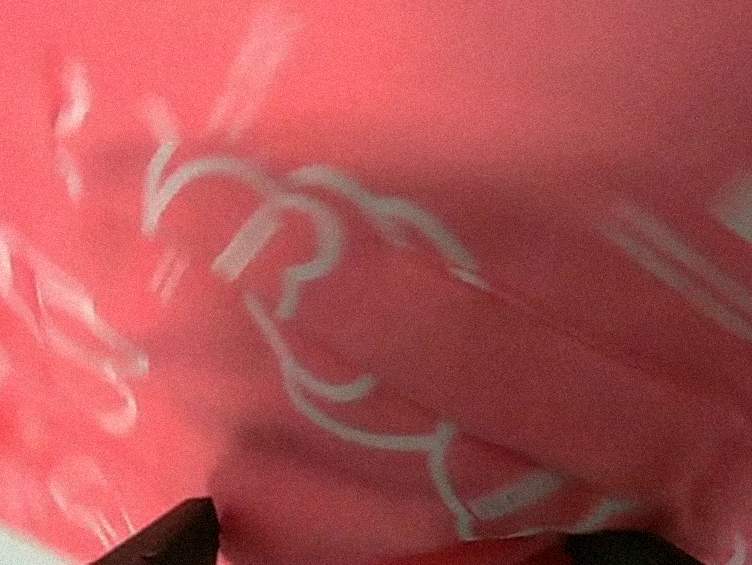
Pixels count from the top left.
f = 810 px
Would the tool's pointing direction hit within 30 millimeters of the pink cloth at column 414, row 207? no
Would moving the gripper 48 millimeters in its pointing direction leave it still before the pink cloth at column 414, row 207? no
